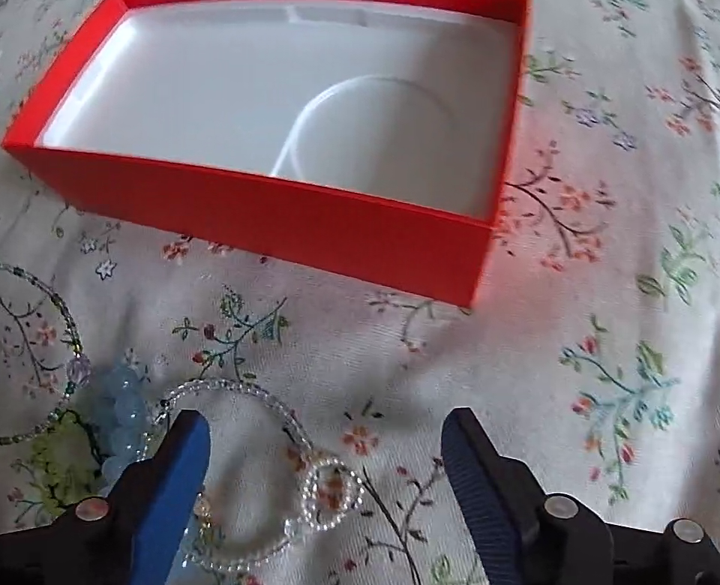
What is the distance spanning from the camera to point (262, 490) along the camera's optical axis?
0.134 meters

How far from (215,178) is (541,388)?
0.111m

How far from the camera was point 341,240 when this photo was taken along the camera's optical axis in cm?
12.6

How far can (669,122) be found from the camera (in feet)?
0.507

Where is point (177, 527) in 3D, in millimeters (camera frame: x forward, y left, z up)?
(81, 37, -49)

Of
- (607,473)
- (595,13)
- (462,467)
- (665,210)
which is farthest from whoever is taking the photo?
(595,13)

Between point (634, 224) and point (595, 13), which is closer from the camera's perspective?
point (634, 224)

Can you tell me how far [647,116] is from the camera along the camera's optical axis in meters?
0.157

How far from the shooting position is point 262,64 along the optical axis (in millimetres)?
149

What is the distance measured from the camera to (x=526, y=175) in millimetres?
160

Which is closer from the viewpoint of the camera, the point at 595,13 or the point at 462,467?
the point at 462,467

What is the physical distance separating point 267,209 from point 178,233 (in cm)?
6.6

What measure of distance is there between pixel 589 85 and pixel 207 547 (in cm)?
23.0

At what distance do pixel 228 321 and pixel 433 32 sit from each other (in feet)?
0.400

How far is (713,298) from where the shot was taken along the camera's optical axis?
0.434 feet

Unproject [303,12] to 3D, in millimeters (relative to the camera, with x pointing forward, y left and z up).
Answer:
(149, 19, 105)

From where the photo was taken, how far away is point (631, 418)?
123 millimetres

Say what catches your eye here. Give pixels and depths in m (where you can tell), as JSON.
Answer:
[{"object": "red box", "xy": [265, 215], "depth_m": 0.127}, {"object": "clear beaded bracelet", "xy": [251, 469]}, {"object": "green beaded necklace", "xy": [26, 349]}, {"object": "bedspread", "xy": [664, 298], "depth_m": 0.133}]
